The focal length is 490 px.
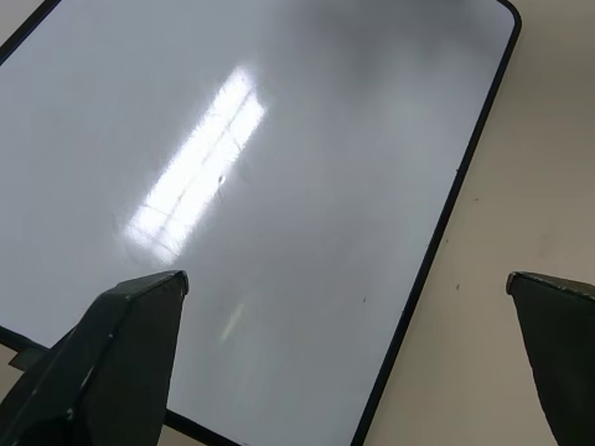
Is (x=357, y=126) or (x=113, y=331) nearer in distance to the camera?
(x=113, y=331)

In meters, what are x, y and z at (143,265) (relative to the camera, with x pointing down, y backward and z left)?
(0.017, -0.188, 0.059)

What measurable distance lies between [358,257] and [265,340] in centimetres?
5.5

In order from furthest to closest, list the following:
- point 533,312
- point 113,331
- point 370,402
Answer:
point 370,402 > point 533,312 > point 113,331

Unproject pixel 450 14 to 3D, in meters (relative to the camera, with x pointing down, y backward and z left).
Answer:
(-0.116, -0.272, -0.085)

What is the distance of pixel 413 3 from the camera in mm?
267

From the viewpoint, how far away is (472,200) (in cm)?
23.9

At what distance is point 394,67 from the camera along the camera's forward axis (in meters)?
0.250

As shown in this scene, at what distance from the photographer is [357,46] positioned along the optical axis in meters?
0.248

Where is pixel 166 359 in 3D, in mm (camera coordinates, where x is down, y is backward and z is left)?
(26, -92, 25)

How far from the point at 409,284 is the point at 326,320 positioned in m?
0.042

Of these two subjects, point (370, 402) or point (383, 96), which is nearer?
point (370, 402)

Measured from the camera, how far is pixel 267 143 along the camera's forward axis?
0.219 m

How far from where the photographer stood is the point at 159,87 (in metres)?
0.212

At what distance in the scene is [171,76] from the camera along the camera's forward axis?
0.708 feet

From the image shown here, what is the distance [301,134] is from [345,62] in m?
0.048

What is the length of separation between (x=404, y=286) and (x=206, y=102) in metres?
0.119

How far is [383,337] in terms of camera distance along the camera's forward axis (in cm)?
20.4

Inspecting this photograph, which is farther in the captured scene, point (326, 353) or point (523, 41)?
point (523, 41)

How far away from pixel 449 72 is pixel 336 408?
17.9cm

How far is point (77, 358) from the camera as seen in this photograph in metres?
0.064

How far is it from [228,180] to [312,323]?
7.0cm

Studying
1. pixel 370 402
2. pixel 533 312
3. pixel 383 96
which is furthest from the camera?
pixel 383 96
